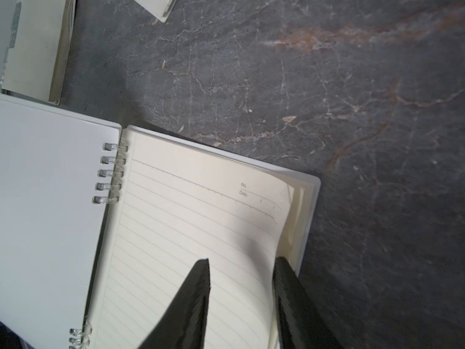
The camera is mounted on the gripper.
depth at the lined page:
133 millimeters.
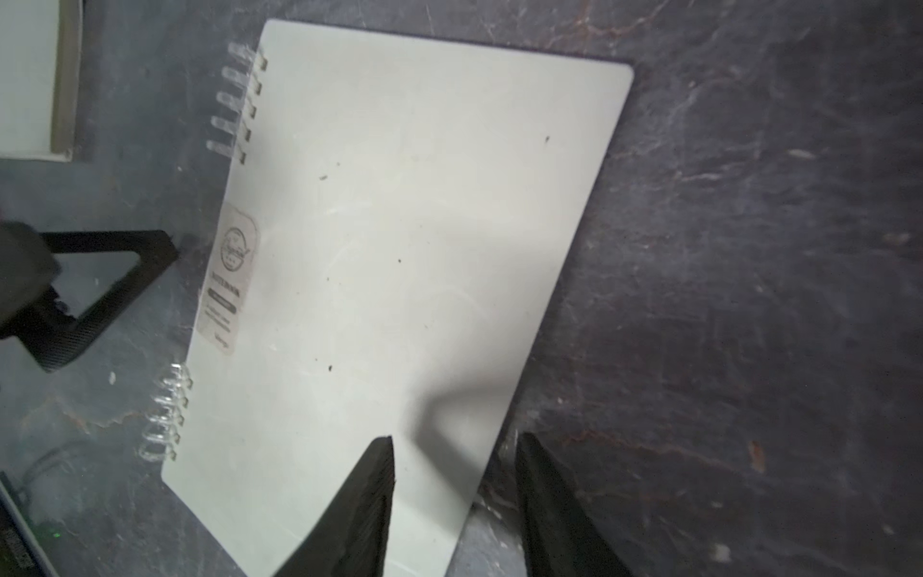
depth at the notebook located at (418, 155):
115 millimeters.
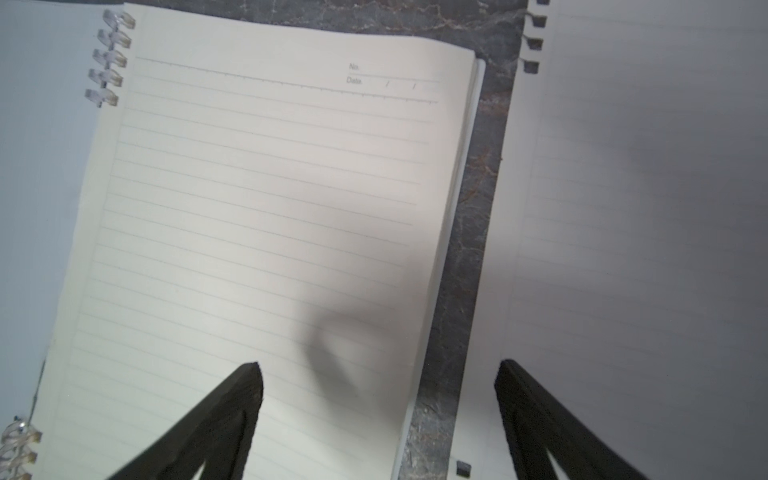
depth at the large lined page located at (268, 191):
128 millimeters.
